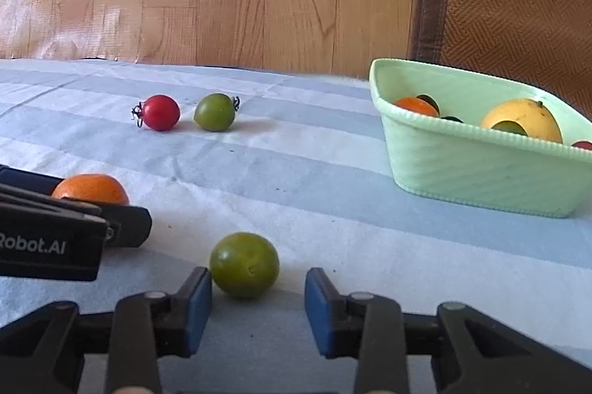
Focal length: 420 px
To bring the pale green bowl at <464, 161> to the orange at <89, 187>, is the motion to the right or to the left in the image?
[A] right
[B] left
B
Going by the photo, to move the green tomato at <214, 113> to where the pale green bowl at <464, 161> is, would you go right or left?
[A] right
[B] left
A
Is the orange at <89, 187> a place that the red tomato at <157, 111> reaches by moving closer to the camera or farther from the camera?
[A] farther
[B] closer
B
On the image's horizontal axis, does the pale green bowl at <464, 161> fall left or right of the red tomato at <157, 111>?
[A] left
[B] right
B
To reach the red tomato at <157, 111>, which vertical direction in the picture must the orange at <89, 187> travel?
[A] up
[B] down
A
